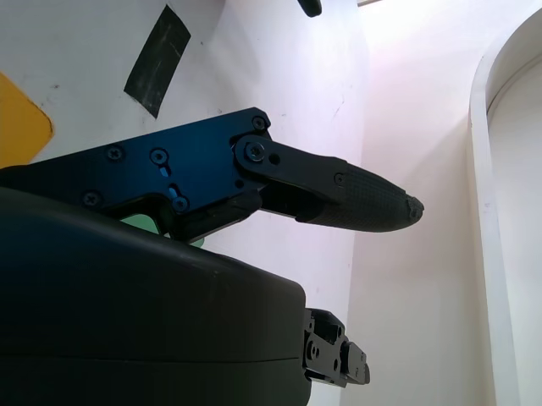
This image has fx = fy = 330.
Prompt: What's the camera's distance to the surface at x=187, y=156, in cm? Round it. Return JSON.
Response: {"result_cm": 9}

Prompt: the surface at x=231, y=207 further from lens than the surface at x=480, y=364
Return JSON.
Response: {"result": false}

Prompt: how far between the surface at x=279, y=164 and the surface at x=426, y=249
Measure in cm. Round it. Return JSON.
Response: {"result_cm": 76}

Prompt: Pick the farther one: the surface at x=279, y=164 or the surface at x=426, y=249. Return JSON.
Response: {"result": "surface at x=426, y=249"}

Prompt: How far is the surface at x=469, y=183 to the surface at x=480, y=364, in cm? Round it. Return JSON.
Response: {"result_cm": 38}

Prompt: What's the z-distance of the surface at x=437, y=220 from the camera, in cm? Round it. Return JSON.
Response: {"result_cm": 78}

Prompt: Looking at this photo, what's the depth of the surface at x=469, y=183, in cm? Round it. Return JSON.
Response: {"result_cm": 76}

